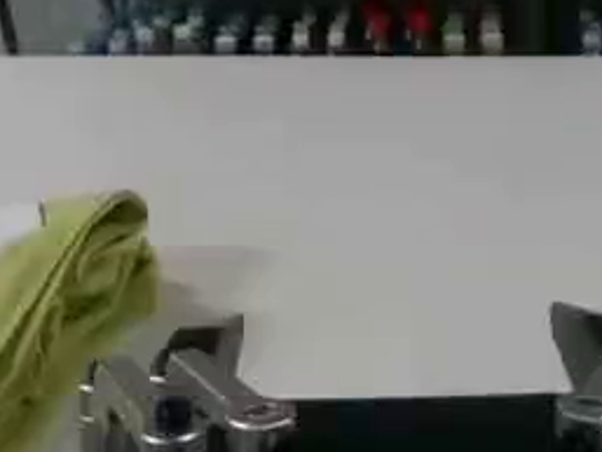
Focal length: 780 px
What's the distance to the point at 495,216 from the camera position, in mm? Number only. 445
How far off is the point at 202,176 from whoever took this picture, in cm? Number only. 51.8
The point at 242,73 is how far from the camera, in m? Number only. 0.686
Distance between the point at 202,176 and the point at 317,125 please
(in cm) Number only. 10.6
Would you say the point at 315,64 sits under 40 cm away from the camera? no
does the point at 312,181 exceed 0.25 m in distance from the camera yes
